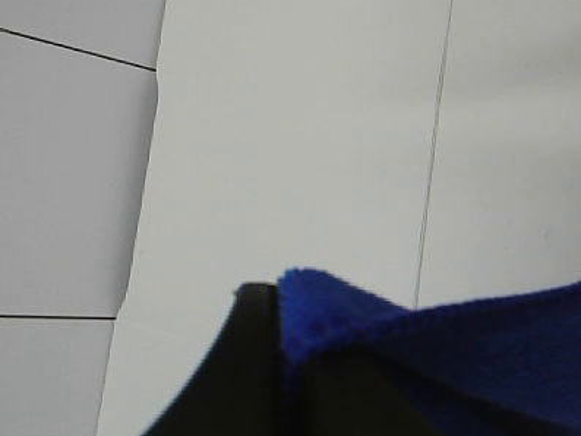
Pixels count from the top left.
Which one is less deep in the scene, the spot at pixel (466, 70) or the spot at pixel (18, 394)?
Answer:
spot at pixel (466, 70)
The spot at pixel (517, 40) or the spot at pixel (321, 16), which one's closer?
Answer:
spot at pixel (517, 40)
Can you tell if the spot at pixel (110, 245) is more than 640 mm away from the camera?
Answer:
Yes
